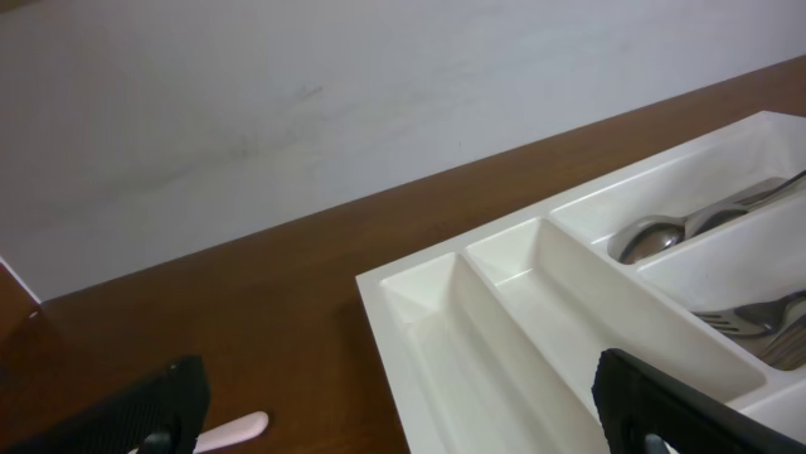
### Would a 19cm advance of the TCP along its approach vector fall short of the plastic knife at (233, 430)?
no

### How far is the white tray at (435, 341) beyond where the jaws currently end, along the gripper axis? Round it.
The white tray at (435, 341) is 19cm ahead.

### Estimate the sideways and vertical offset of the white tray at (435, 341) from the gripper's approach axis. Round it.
It's 3cm right and 16cm down.

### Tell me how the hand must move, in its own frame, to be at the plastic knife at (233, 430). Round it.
It's 13cm left, 20cm down and 14cm forward.

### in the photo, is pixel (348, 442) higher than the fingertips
No.

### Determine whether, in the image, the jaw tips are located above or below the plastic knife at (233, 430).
In the image, the jaw tips are above the plastic knife at (233, 430).

